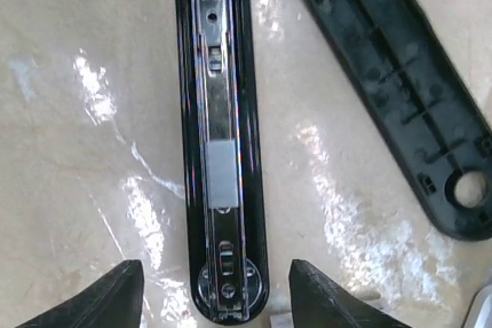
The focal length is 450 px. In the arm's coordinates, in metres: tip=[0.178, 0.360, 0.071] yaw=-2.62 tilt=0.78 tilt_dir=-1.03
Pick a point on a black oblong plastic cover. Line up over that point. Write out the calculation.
Black oblong plastic cover: pixel (428, 117)
Going straight down, the gripper lands at: (218, 251)
Offset right in the image ~ 0.091 m
Offset up in the image ~ 0.056 m
Image right, in the arm's axes = (cos(yaw), sin(yaw)) = (cos(-2.62), sin(-2.62)) = (-0.867, -0.498)
Image up, in the arm's axes = (-sin(yaw), cos(yaw)) = (0.498, -0.867)
Move = offset right * image right + offset up * image up = 0.091 * (-0.867, -0.498) + 0.056 * (0.498, -0.867) = (-0.051, -0.094) m
Target = tip + move = (0.178, 0.360) + (-0.051, -0.094) = (0.127, 0.266) m
Length of the move = sqrt((-0.051)**2 + (-0.094)**2) = 0.107 m
Lined up to begin with (within 0.02 m)? 0.107 >= 0.02, so no
